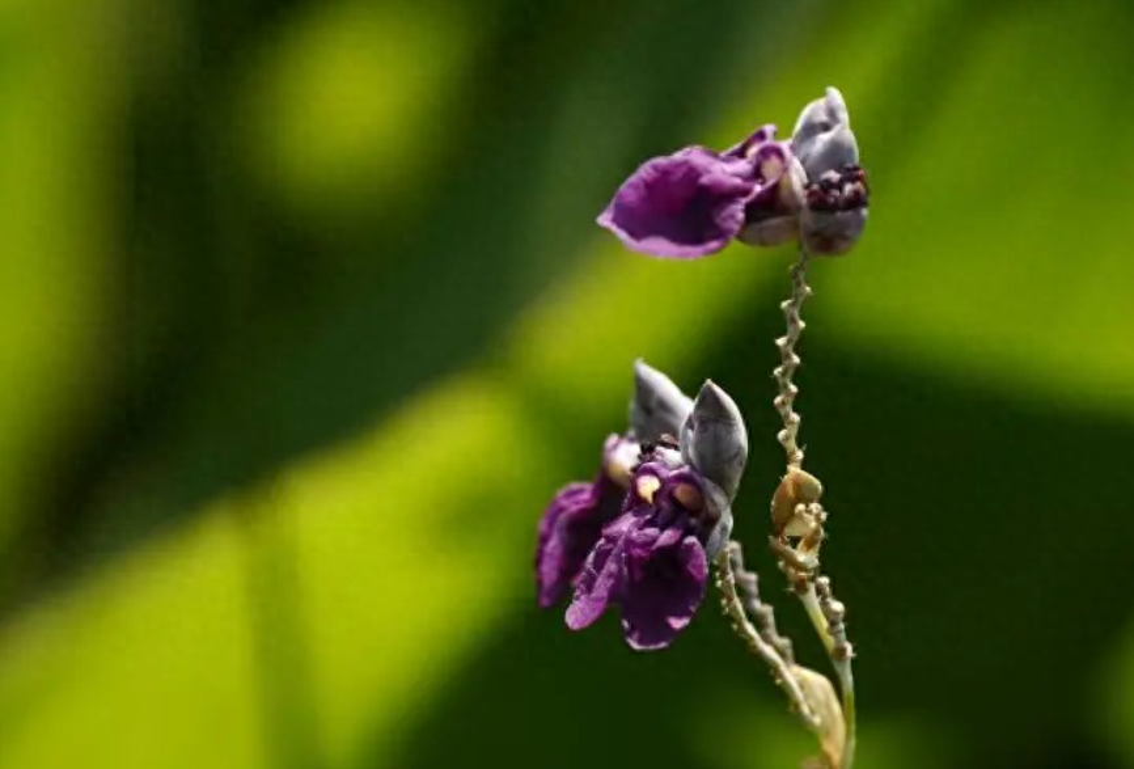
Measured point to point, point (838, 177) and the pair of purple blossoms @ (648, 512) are 0.03 m apart.
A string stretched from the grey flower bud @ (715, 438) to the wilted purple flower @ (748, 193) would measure 0.02 m.
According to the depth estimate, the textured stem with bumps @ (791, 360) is 0.21 m from the camera.
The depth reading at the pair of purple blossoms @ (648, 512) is 0.21 m.
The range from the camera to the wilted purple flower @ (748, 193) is 0.21 m.
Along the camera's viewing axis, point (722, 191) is 0.21 m out.
